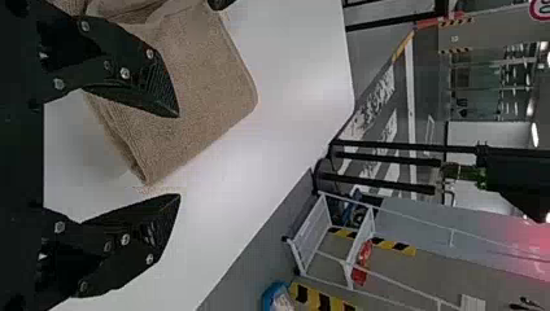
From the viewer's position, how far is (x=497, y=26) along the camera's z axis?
6197 millimetres

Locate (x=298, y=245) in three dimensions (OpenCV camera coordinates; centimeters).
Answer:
(14.8, 68.3, 210.4)

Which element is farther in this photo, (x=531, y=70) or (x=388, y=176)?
(x=531, y=70)

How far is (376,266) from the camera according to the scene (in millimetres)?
2136

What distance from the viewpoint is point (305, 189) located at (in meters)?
2.288

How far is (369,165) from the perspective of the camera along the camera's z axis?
355.2 cm

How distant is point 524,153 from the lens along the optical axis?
1.649 metres

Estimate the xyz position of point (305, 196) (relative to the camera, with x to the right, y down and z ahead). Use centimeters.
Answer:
(21.3, 34.3, 229.6)

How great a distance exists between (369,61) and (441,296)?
2.446m

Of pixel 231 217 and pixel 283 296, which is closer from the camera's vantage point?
pixel 231 217

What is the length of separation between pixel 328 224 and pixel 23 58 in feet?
8.398

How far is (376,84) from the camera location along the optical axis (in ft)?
11.627

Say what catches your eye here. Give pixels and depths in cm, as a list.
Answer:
- towel (206,83): 32.8 cm

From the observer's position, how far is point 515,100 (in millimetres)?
6789

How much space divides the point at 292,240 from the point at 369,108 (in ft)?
6.668

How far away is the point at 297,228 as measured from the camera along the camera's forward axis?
223.6 centimetres

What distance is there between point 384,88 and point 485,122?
215.63 inches

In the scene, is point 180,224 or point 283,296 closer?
point 180,224
